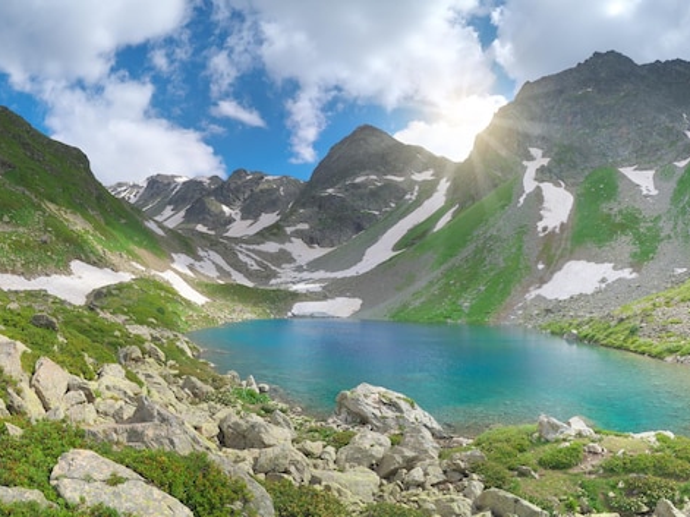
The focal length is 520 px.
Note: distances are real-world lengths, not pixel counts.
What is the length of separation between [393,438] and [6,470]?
66.7ft

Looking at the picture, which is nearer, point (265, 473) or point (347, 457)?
point (265, 473)

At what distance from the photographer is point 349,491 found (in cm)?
1948

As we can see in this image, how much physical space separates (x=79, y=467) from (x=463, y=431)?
26.9 metres

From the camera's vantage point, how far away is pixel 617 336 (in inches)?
2970

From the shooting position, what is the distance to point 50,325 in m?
31.7

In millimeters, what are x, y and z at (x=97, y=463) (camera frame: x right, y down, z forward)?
(-6481, 5408, 14164)

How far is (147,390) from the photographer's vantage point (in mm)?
28764

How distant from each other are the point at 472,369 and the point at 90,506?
166 ft

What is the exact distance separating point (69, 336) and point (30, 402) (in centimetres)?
1547

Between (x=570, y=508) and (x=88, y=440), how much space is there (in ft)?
59.3

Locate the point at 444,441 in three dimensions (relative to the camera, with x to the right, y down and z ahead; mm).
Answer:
(6404, 11693, 32530)

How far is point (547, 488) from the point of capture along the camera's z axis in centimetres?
2208

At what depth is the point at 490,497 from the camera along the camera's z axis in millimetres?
19566

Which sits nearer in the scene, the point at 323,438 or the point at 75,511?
the point at 75,511

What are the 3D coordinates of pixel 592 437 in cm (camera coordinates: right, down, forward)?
(1343, 969, 2697)

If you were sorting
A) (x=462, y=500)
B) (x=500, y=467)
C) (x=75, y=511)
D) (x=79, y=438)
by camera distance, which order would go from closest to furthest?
1. (x=75, y=511)
2. (x=79, y=438)
3. (x=462, y=500)
4. (x=500, y=467)

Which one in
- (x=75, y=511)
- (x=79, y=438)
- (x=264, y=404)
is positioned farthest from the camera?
(x=264, y=404)

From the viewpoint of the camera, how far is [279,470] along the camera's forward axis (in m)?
19.5

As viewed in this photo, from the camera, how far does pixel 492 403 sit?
139 ft

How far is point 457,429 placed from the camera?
1399 inches

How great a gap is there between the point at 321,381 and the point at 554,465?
101 ft

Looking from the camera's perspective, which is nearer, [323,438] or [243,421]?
[243,421]
